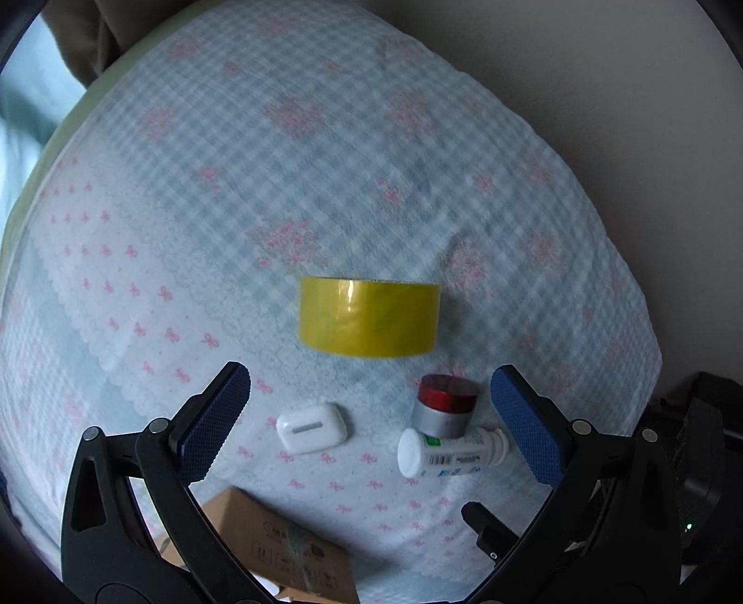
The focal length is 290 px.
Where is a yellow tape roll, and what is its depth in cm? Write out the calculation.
Pixel: (377, 319)
Endpoints: (366, 357), (371, 281)
Size in the image = √((371 - 366)² + (357 - 281)²) = 76 px
Actual size ≈ 4.2 cm
Depth = focal length · actual size / size in the image = 290 · 4.2 / 76 = 16.0 cm
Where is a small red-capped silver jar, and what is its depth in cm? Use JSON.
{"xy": [445, 405], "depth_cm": 20.6}
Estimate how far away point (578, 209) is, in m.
0.280
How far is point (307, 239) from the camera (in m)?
0.233
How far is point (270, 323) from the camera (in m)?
0.228
